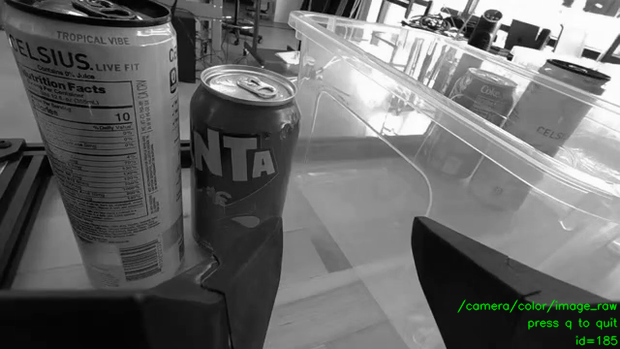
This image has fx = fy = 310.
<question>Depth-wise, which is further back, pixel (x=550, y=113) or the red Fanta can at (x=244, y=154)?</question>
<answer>pixel (x=550, y=113)</answer>
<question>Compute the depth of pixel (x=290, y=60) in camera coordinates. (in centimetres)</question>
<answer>295.6 cm</answer>
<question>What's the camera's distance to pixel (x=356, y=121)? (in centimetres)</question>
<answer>20.7 cm</answer>
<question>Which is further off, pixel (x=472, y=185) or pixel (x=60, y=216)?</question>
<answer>pixel (x=60, y=216)</answer>
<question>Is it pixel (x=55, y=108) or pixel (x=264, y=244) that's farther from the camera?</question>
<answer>pixel (x=55, y=108)</answer>
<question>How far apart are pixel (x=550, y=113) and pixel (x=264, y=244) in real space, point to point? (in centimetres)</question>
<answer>29.6 cm</answer>
